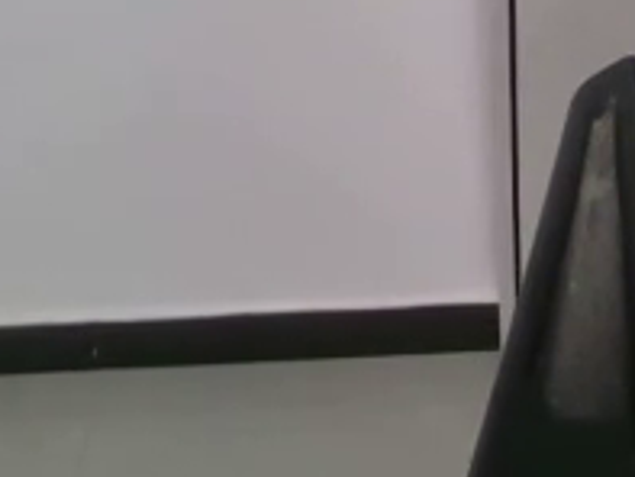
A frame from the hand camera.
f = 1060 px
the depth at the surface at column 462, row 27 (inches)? 28.0 in
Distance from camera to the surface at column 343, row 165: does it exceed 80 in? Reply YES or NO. NO
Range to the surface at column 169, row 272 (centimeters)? 93.1 cm
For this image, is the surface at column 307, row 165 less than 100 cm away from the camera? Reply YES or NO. YES
